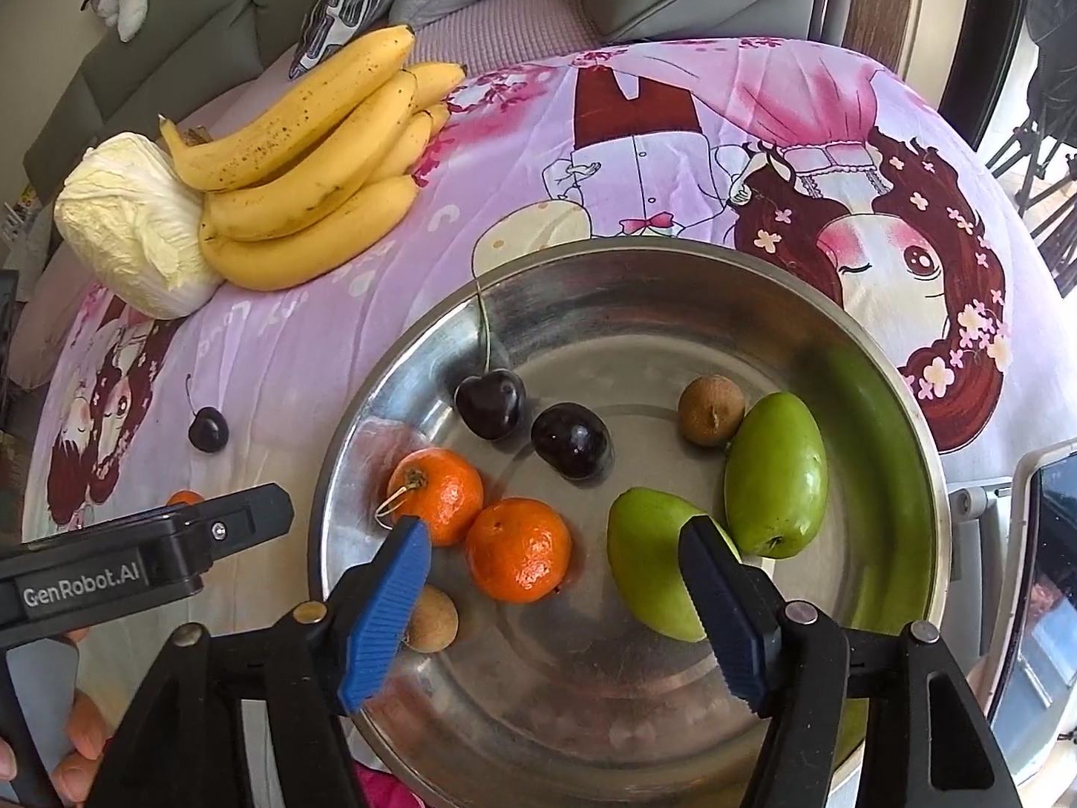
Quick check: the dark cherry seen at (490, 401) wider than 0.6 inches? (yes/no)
yes
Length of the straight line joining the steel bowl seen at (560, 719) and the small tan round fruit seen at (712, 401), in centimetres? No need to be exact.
13 centimetres
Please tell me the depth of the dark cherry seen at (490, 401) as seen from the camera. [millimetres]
178 millimetres
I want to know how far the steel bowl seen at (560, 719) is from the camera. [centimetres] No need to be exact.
14 centimetres
